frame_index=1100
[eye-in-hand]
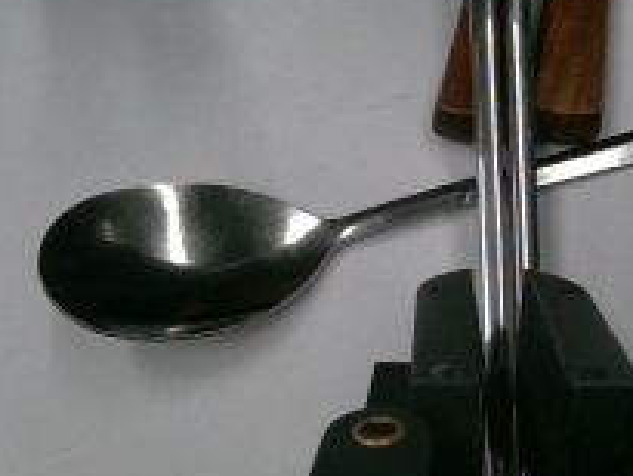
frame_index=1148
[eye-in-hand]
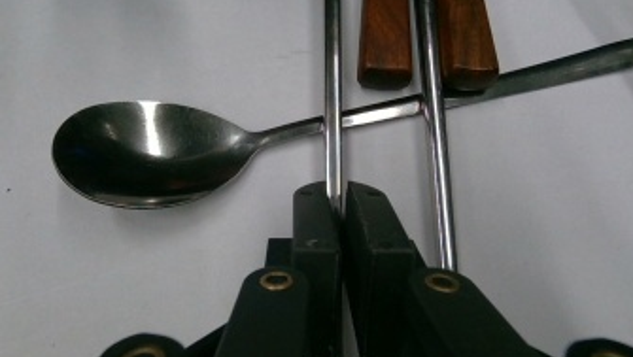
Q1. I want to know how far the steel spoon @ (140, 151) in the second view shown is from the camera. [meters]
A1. 0.108 m

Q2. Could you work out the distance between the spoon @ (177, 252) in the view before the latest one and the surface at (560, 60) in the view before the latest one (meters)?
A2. 0.085 m

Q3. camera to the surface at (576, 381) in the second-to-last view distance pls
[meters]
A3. 0.065 m

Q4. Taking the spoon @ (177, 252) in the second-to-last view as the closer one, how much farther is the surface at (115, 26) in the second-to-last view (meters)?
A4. 0.051 m

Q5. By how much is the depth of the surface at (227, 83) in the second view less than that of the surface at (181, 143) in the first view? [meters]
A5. 0.027 m

